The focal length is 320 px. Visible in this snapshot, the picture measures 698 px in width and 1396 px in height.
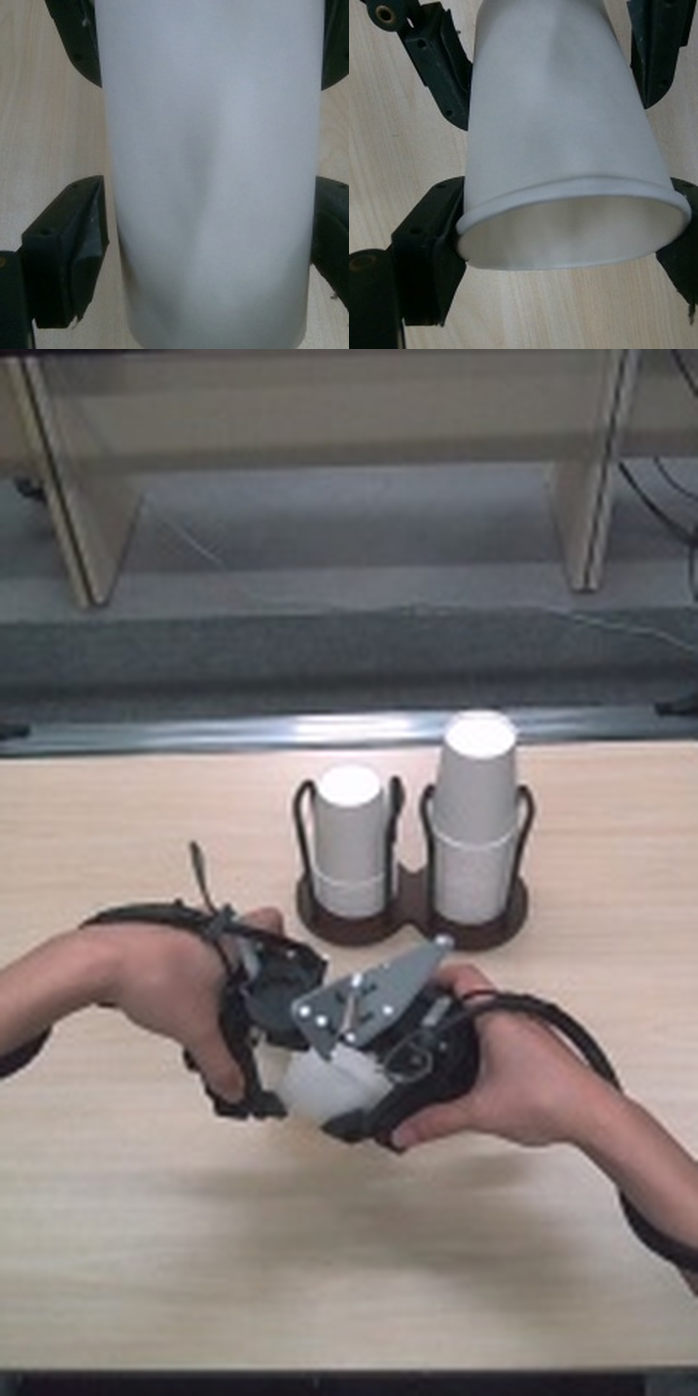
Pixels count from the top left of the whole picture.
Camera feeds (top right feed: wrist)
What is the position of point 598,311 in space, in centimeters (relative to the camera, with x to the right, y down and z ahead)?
(4.5, 8.2, 18.6)

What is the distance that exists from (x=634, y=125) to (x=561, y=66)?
20 mm

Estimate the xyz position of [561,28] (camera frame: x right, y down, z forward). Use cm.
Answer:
(0.9, -3.4, 7.3)

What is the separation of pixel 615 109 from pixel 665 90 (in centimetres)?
5.4

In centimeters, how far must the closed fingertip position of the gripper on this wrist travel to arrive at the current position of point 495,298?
11.2

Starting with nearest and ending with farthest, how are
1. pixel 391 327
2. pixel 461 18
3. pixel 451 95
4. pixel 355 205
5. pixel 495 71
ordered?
pixel 391 327 < pixel 495 71 < pixel 451 95 < pixel 461 18 < pixel 355 205

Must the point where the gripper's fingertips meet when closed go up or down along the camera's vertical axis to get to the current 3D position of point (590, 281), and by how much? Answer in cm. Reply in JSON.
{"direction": "down", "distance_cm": 5.5}

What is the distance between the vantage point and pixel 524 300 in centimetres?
19.2

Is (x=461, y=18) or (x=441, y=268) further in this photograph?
(x=461, y=18)

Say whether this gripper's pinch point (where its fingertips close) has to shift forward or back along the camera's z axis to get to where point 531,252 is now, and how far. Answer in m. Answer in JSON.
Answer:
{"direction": "back", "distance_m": 0.018}

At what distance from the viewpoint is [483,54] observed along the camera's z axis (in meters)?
0.081

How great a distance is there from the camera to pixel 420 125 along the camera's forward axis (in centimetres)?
18.7

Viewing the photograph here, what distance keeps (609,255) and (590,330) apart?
122mm

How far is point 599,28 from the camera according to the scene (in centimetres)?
7.7

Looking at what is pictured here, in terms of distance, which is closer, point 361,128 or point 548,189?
point 548,189

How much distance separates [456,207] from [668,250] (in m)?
0.059

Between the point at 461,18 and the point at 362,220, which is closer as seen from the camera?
the point at 461,18

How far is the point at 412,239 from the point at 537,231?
41mm

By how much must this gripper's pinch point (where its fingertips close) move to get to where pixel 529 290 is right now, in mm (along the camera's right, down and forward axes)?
(-10, 62, 78)

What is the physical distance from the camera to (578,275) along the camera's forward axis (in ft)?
0.605

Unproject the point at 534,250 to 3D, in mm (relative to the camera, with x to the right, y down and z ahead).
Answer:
(3, 23, 96)

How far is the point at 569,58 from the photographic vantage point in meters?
0.068

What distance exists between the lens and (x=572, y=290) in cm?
18.6

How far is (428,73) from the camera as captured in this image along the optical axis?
103mm

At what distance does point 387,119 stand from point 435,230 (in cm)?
14.2

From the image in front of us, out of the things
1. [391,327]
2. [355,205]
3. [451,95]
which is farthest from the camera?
[355,205]

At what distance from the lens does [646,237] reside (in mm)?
84
